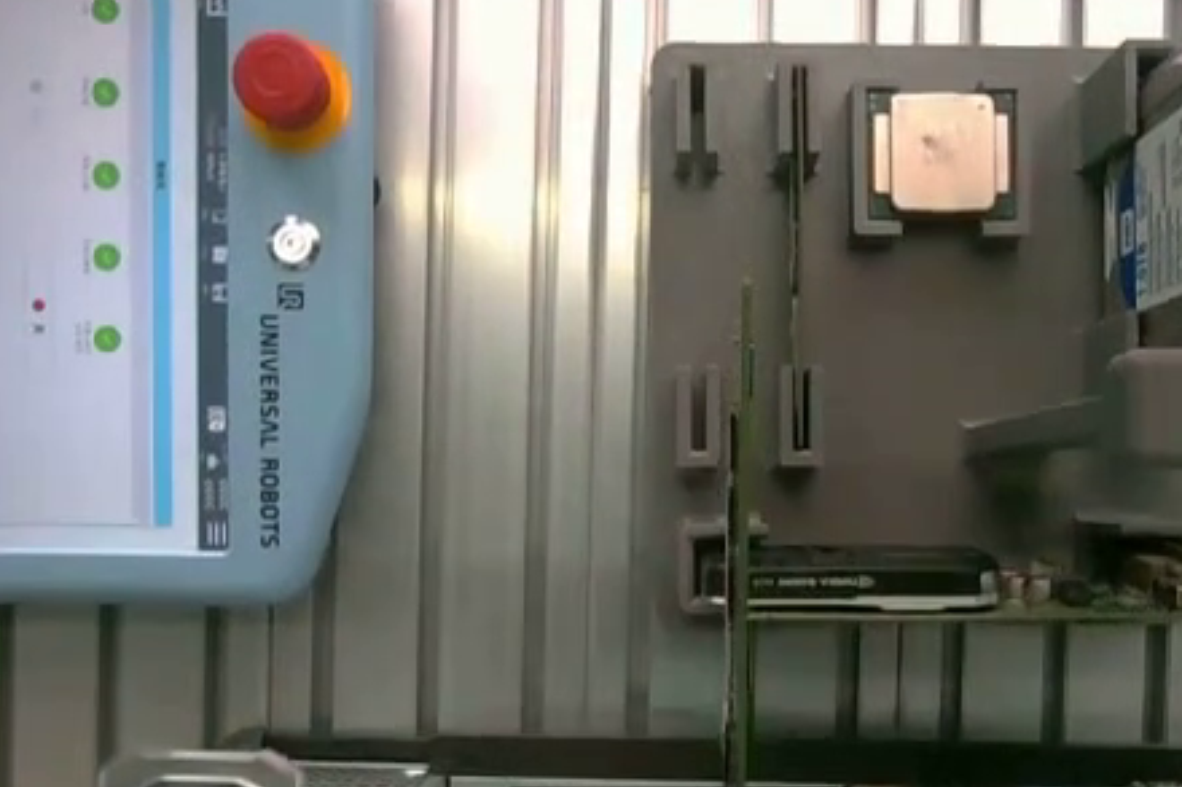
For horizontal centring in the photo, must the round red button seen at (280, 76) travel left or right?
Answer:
right
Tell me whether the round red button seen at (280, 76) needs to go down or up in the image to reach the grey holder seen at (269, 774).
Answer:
down
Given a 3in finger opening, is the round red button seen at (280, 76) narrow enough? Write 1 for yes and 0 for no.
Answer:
1
